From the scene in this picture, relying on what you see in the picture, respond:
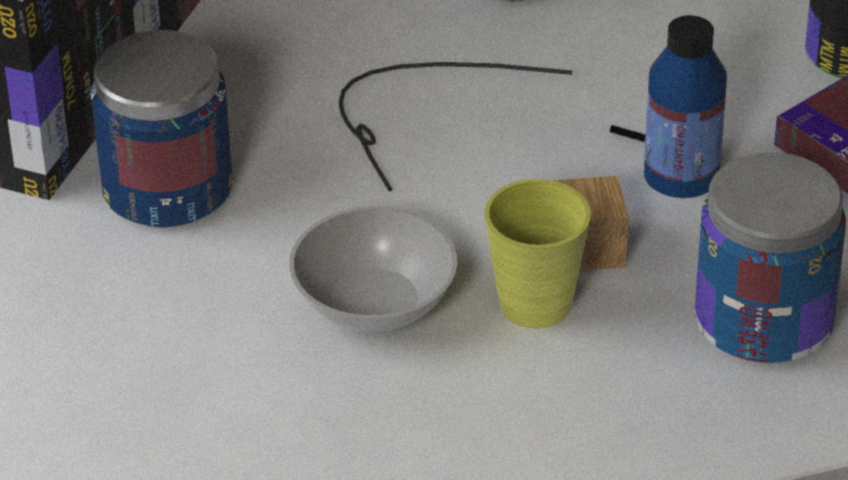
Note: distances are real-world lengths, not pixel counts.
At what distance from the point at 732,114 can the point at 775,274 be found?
10.56 inches

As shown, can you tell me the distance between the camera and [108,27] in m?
1.886

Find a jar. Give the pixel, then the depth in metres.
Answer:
(770, 257), 1.674 metres

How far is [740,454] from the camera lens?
1.676 metres

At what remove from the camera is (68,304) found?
1785 mm

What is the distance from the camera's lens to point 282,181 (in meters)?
1.875

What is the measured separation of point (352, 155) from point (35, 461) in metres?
0.345

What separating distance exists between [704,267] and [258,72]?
1.340 ft

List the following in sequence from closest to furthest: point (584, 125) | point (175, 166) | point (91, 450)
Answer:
point (91, 450)
point (175, 166)
point (584, 125)

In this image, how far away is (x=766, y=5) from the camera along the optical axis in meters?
2.019

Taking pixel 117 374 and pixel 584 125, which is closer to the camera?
pixel 117 374

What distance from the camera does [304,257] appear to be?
5.829 feet

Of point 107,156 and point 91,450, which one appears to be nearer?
point 91,450

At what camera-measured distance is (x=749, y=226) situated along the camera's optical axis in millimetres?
1670

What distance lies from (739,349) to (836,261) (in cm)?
8.4

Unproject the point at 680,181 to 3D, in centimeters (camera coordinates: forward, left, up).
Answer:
(184.7, -17.2, 3.9)

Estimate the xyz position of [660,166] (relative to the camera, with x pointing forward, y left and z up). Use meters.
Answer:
(1.846, -0.158, 0.049)

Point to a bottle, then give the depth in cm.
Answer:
(685, 111), 180.8 cm

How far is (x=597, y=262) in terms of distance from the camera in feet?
5.905
